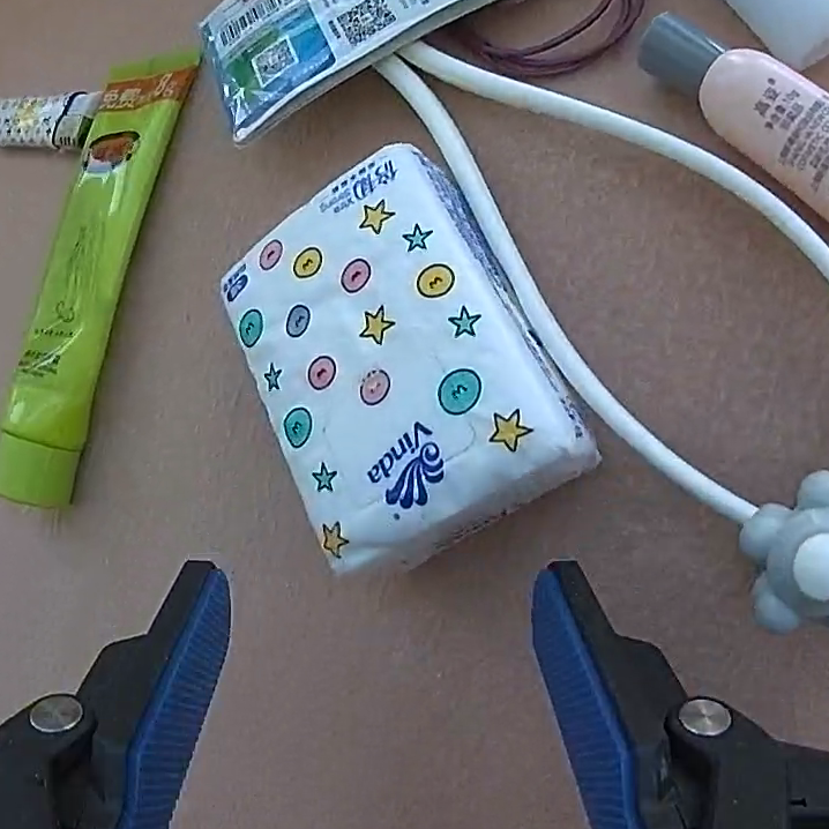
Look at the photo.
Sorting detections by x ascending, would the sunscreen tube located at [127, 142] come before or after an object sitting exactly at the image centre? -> before
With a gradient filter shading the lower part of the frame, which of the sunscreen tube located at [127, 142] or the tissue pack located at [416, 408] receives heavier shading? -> the tissue pack
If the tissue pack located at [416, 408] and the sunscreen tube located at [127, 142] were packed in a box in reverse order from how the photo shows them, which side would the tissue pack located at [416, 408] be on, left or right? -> left
